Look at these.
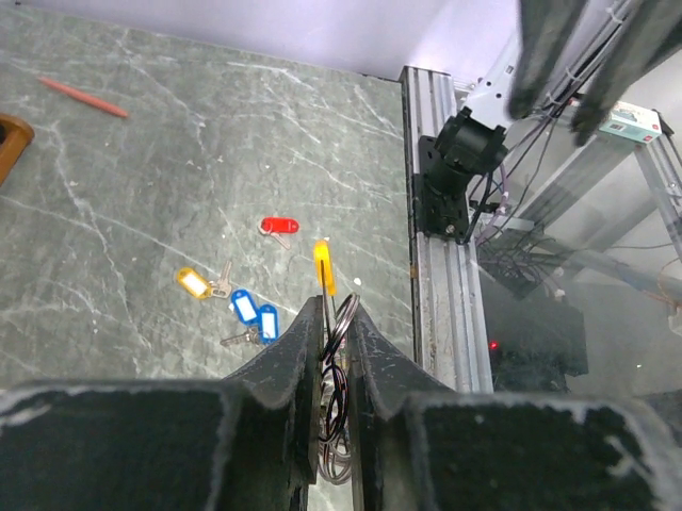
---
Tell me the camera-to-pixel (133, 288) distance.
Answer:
47.8 cm
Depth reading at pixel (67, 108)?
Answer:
59.1 cm
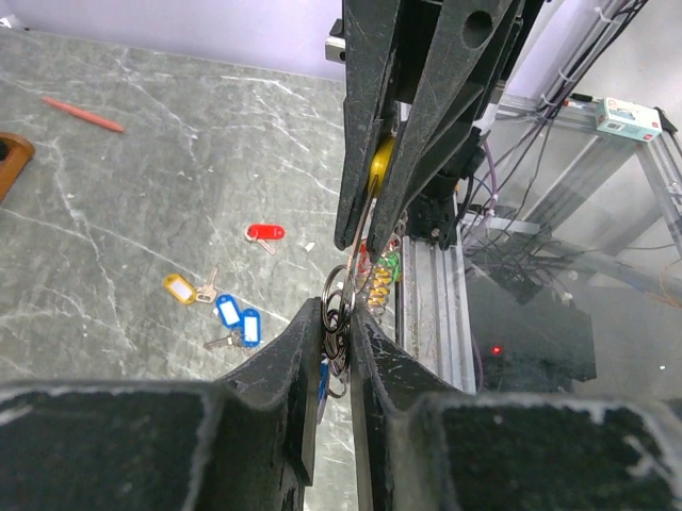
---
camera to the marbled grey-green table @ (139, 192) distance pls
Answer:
58.0 cm
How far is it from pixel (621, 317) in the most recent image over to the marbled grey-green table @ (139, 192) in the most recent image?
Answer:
71.7 cm
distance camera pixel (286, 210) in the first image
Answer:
57.6 cm
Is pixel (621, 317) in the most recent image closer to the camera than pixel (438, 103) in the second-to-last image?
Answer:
yes
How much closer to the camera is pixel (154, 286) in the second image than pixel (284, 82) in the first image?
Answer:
19.7 cm
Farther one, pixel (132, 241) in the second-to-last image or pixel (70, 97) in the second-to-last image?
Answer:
pixel (70, 97) in the second-to-last image
